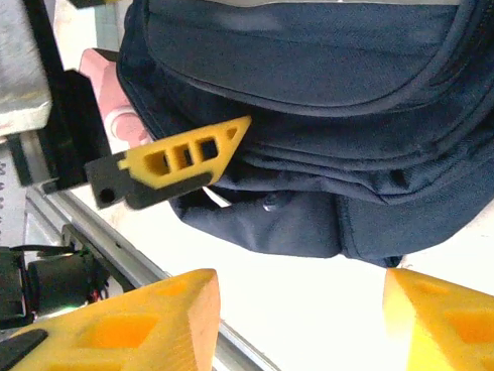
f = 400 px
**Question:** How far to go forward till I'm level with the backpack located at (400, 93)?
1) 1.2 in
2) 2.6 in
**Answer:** 2) 2.6 in

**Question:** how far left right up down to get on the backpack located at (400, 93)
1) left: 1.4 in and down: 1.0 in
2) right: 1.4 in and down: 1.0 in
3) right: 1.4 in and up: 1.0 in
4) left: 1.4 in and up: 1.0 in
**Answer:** 3) right: 1.4 in and up: 1.0 in

